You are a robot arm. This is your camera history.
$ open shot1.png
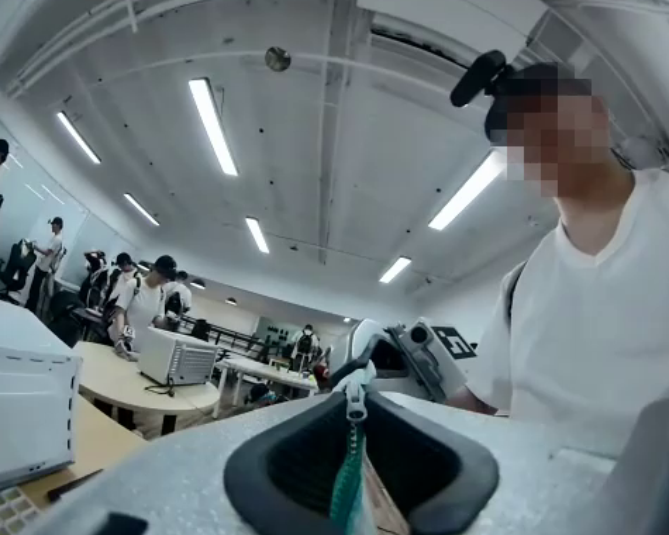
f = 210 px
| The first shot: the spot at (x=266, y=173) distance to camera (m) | 3.5 |
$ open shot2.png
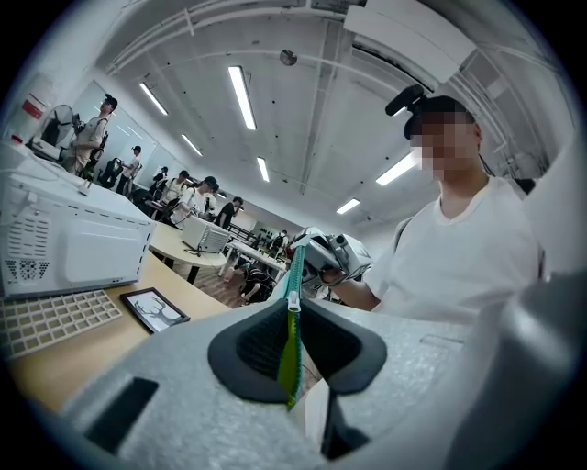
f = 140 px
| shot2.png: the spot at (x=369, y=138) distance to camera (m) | 2.1 |
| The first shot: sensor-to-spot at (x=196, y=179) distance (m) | 4.0 |
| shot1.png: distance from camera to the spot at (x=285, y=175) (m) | 3.4 |
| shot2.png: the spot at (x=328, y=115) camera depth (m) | 2.0 |
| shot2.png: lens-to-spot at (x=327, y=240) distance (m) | 0.3 |
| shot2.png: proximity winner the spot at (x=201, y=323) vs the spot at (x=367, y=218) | spot at (x=201, y=323) |
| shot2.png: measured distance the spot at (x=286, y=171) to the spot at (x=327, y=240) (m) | 4.9 |
